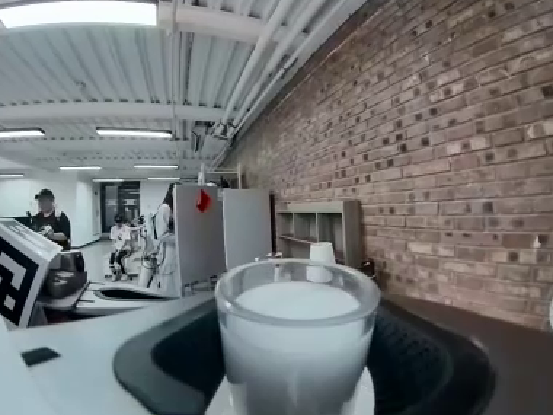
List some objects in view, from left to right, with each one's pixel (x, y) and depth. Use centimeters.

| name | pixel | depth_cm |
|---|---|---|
| white partition panel | [200, 243] | 179.4 |
| white partition panel | [246, 213] | 215.0 |
| white lamp | [319, 251] | 110.0 |
| wooden shelf | [328, 207] | 130.0 |

